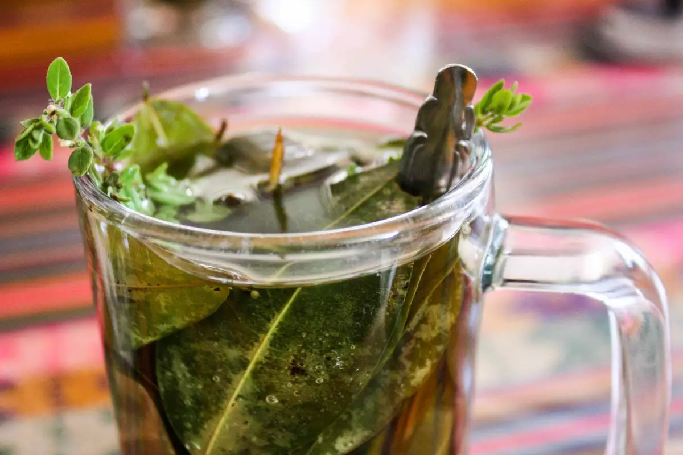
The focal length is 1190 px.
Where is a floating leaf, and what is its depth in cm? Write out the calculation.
Position in the image: (156, 293)
Edges: (108, 253), (197, 321)
Apparent size = √((197 - 108)² + (321 - 253)²) = 112 px
Physical size ≈ 1.9 cm
Distance from the camera = focal length · physical size / apparent size = 1190 · 1.9 / 112 = 20.2 cm
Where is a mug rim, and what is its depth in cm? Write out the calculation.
Position in the image: (301, 236)
Edges: (76, 185), (489, 165)
Apparent size = √((489 - 76)² + (185 - 165)²) = 413 px
Physical size ≈ 6.9 cm
Distance from the camera = focal length · physical size / apparent size = 1190 · 6.9 / 413 = 19.9 cm
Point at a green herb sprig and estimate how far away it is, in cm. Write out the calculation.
Position in the image: (98, 149)
Edges: (45, 108), (177, 211)
Apparent size = √((177 - 45)² + (211 - 108)²) = 167 px
Physical size ≈ 2.9 cm
Distance from the camera = focal length · physical size / apparent size = 1190 · 2.9 / 167 = 20.7 cm
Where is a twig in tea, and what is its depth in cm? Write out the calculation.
Position in the image: (276, 161)
Edges: (272, 190), (281, 128)
Apparent size = √((281 - 272)² + (190 - 128)²) = 63 px
Physical size ≈ 1.3 cm
Distance from the camera = focal length · physical size / apparent size = 1190 · 1.3 / 63 = 24.6 cm
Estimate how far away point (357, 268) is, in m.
0.195
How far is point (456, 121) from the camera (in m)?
0.216
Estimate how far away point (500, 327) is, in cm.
32.2
